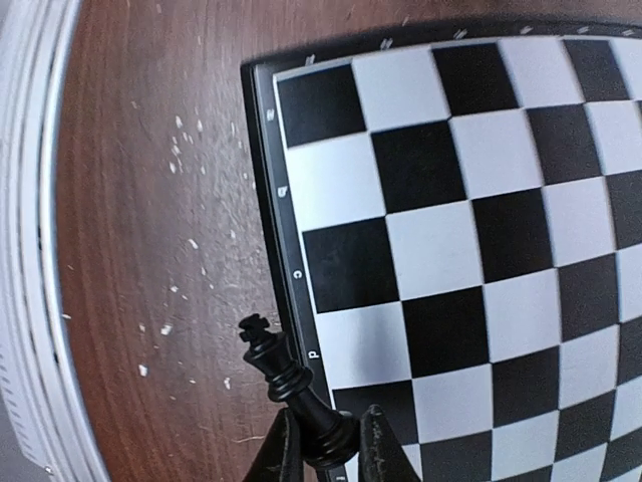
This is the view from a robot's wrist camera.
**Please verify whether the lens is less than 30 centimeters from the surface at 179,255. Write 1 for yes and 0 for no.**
1

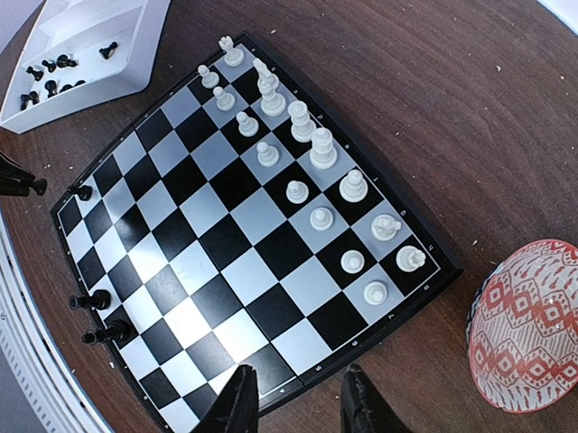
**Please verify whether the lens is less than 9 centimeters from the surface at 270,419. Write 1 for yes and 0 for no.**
0

